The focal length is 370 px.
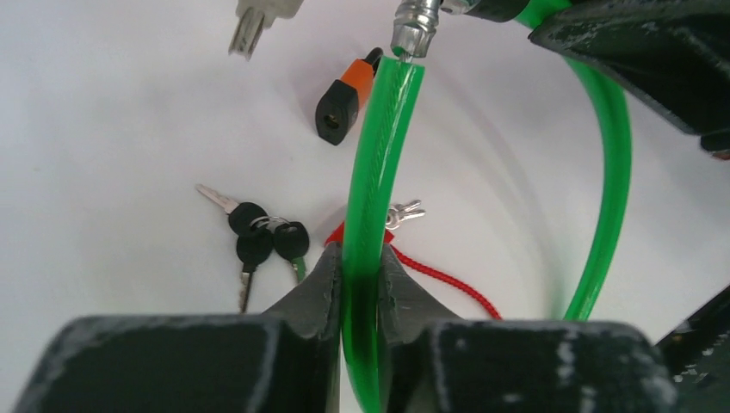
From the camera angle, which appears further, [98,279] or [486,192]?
[486,192]

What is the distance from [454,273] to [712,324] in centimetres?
19.6

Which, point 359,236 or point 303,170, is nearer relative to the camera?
point 359,236

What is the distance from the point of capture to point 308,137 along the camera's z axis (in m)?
0.262

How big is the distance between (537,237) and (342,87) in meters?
0.172

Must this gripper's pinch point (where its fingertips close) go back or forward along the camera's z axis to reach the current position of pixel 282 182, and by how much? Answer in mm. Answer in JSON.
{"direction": "forward", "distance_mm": 99}

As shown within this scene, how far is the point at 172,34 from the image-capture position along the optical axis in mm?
272

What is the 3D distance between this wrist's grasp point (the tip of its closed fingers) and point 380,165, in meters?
0.058

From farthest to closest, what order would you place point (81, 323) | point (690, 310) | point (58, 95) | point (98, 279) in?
point (690, 310)
point (58, 95)
point (98, 279)
point (81, 323)

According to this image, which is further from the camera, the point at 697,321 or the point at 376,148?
the point at 697,321

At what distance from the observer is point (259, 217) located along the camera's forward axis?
0.755 feet

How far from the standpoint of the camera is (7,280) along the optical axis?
207mm

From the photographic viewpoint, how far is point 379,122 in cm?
9.7

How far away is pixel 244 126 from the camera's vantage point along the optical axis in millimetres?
258

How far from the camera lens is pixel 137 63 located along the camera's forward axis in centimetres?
26.1

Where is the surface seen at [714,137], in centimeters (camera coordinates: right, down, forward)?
(12.5, -2.5, 13.3)

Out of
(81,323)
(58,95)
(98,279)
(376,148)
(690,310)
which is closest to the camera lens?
(81,323)

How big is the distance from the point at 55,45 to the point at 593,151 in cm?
40.8

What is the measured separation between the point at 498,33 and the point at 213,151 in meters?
0.257

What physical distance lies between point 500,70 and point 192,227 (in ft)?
0.876

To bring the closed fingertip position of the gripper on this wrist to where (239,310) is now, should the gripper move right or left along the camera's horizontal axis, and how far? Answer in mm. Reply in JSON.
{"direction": "left", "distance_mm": 74}

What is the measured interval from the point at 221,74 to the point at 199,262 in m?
0.138

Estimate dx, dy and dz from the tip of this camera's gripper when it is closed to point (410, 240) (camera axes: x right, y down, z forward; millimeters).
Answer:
(31, 5, 100)

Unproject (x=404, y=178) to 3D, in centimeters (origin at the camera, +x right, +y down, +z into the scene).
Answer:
(2.6, -2.1, 26.3)

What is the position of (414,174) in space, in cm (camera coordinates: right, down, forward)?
(3.4, -2.4, 26.6)

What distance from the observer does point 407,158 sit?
26.9 centimetres

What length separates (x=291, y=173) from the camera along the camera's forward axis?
0.826 feet
